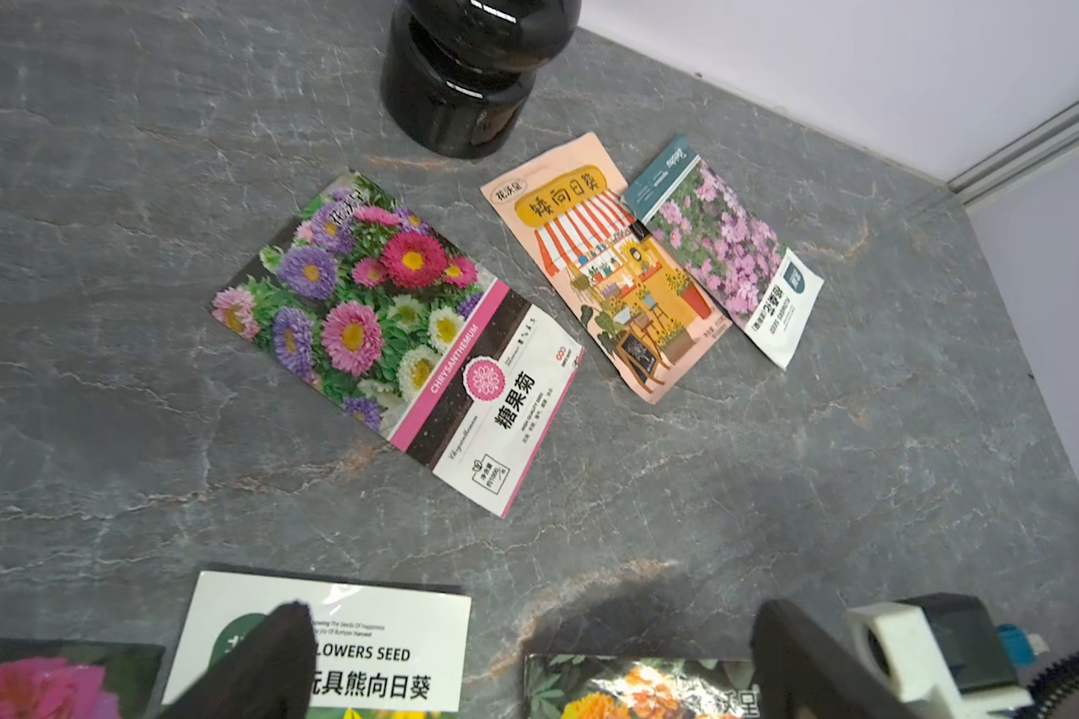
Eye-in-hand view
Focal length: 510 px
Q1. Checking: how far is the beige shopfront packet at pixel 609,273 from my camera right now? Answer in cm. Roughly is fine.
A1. Approx. 35 centimetres

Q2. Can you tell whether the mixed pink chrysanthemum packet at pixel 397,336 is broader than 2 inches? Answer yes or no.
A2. Yes

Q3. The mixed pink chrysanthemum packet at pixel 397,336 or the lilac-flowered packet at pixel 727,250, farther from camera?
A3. The lilac-flowered packet

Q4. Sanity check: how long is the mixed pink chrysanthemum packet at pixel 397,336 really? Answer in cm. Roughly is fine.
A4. Approx. 17 centimetres

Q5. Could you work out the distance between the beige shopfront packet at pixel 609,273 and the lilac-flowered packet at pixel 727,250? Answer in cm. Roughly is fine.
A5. Approx. 12 centimetres

